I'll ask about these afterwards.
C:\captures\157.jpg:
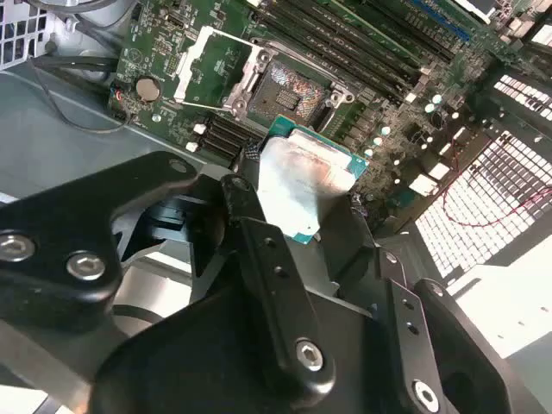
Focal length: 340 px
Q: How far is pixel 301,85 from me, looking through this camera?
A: Along the camera's viewing axis, pixel 301,85 is 12 inches out.
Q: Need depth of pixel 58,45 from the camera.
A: Seen from the camera, pixel 58,45 lies at a depth of 12 inches.
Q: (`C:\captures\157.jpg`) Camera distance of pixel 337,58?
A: The estimated depth of pixel 337,58 from the camera is 11 inches.
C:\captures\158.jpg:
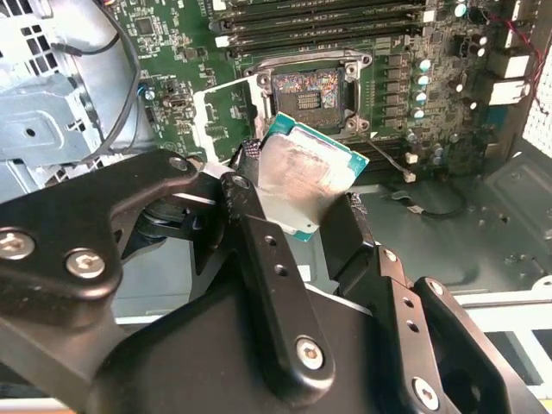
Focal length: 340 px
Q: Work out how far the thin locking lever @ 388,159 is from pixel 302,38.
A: The actual distance between the thin locking lever @ 388,159 and pixel 302,38 is close to 5 inches.
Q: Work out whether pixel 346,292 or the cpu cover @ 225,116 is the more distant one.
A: Between pixel 346,292 and the cpu cover @ 225,116, the one lying at greater depth is the cpu cover @ 225,116.
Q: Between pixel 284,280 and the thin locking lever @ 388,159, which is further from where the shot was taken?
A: Measured from the camera, the farther of the thin locking lever @ 388,159 and pixel 284,280 is the thin locking lever @ 388,159.
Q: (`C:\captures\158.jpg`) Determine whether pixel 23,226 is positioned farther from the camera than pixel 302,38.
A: no
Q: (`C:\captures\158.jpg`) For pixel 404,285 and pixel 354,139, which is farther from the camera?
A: Depth comparison of pixel 404,285 and pixel 354,139: the farther is pixel 354,139.
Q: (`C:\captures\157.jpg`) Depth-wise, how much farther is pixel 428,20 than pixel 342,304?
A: Pixel 428,20 is more remote from the camera than pixel 342,304 by 7 inches.
